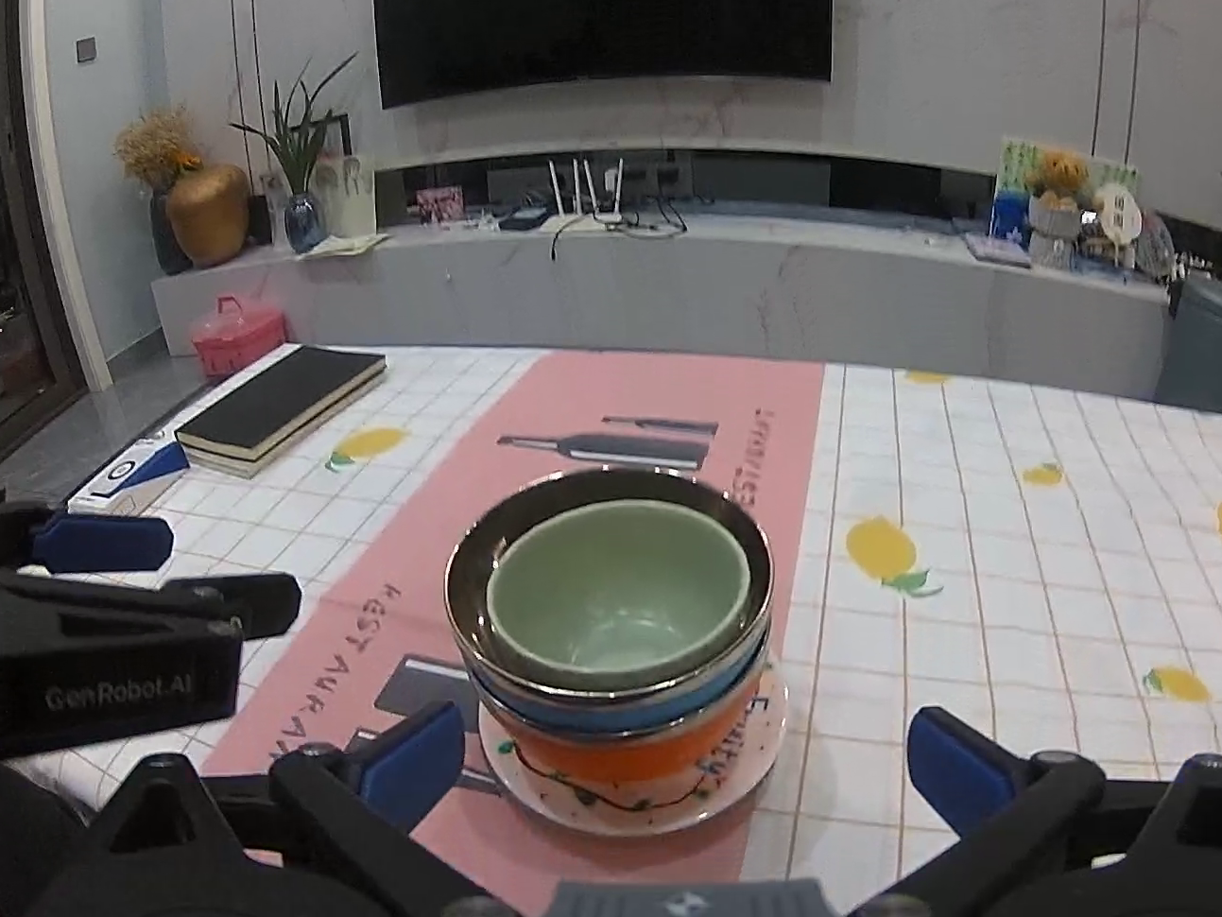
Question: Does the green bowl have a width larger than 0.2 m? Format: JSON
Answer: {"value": false}

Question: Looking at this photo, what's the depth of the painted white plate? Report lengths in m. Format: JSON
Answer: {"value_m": 0.286}

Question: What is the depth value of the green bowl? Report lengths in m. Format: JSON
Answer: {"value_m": 0.293}

